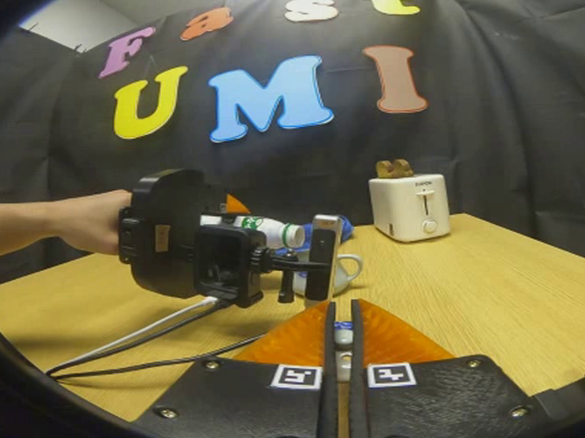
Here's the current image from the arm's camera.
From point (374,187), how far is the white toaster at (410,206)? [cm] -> 16.8 cm
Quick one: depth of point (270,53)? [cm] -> 70.8 cm
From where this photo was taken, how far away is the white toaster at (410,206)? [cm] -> 50.5 cm
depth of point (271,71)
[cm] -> 71.2 cm
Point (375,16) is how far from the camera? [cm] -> 63.5 cm
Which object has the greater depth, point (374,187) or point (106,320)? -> point (374,187)
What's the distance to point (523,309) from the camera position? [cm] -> 18.4 cm
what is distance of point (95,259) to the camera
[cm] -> 75.9 cm
